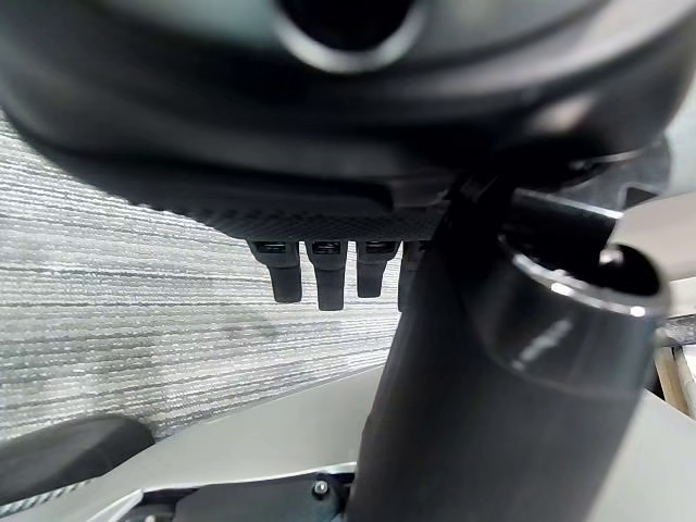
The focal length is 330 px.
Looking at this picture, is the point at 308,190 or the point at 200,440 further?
the point at 200,440

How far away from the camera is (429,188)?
63 millimetres

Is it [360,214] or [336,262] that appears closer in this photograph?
[360,214]

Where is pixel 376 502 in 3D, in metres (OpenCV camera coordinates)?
(0.003, 0.056, 0.079)

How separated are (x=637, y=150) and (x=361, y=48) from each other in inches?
2.04

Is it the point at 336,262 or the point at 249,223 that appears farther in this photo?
the point at 336,262

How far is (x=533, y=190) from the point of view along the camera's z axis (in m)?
0.05

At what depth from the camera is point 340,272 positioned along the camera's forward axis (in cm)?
15.1

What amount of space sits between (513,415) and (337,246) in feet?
0.24

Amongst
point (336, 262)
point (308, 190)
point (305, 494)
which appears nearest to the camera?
point (308, 190)

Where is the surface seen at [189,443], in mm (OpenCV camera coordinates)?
(-88, 88, 167)

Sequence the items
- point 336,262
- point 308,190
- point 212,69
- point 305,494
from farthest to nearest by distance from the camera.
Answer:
point 336,262
point 305,494
point 308,190
point 212,69

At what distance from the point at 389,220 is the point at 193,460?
142mm

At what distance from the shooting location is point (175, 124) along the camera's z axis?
0.05m

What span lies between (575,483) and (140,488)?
0.13 meters

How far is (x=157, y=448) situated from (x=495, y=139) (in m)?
0.21

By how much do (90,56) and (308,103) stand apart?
2.8 cm

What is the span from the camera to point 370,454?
8.2 centimetres

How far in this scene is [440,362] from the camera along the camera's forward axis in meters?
0.06

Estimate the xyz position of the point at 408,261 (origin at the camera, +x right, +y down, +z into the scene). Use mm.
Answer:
(16, -3, 115)

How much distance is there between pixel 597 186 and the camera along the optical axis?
5.4 centimetres

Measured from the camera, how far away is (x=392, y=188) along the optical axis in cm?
6.3

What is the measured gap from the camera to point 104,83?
1.76 inches
